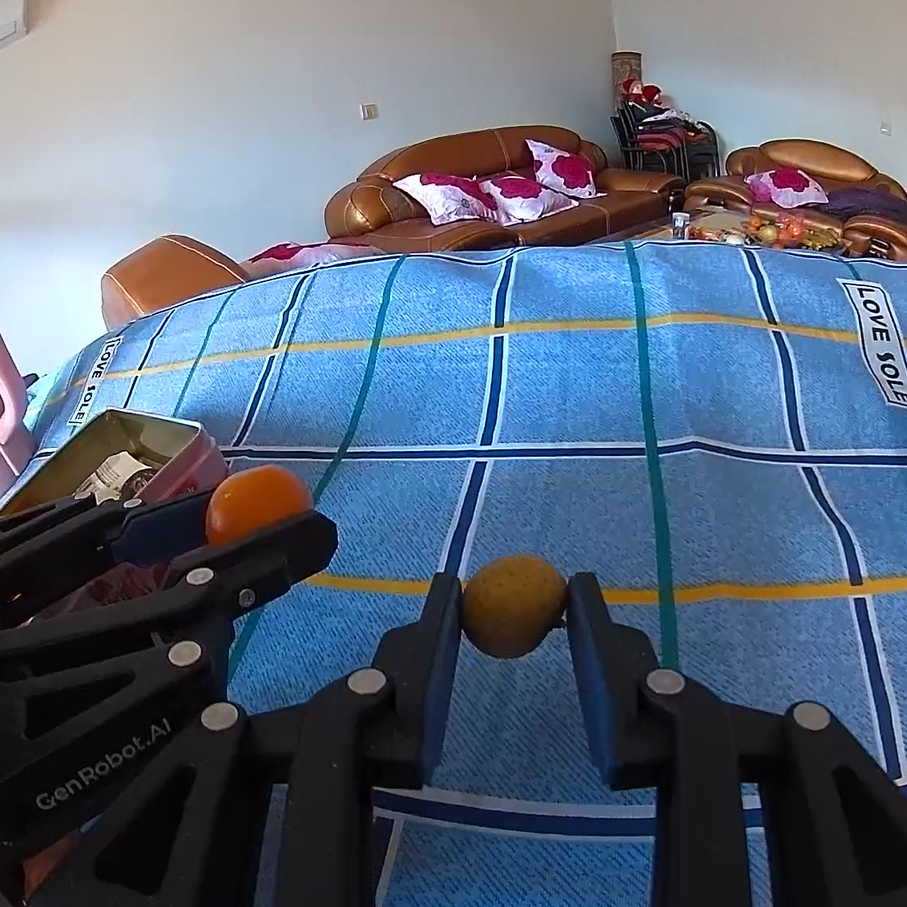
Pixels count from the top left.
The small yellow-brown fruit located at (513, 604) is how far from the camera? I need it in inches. Estimated at 4.3in.
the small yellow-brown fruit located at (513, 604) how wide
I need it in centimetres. 2.7cm or so.
